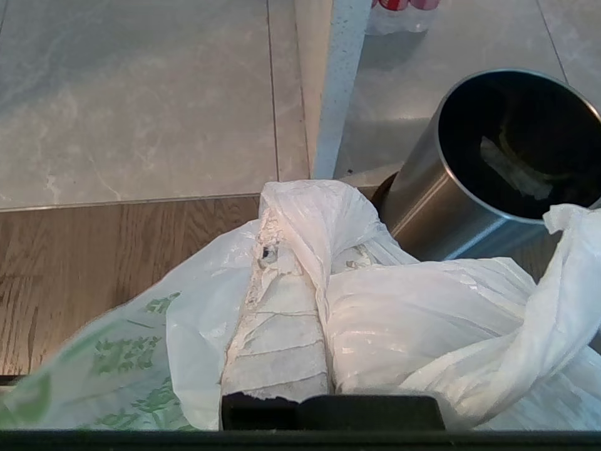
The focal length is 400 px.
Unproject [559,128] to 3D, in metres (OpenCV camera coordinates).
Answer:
(0.317, -0.120, 0.515)

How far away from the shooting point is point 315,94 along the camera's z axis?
0.595 meters

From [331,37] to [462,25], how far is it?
62.0 centimetres

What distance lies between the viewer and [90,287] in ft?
2.211

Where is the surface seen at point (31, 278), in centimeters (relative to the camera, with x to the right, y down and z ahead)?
(-47.2, 9.3, 67.4)

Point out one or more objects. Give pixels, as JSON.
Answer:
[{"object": "trash bag", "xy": [436, 325]}]

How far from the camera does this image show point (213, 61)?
2.791 ft

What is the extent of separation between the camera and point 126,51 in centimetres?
85.2

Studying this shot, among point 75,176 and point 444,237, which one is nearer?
point 444,237

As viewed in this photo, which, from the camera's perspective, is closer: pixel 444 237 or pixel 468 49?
pixel 444 237

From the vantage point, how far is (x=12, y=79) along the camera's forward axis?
0.816 metres

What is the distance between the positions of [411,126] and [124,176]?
566mm

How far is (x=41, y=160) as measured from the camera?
2.469 feet

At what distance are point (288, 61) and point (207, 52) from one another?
177mm

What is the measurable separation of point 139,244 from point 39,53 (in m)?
0.516

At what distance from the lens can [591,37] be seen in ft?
2.980

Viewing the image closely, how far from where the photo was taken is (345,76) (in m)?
0.494

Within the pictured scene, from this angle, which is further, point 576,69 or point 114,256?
point 576,69
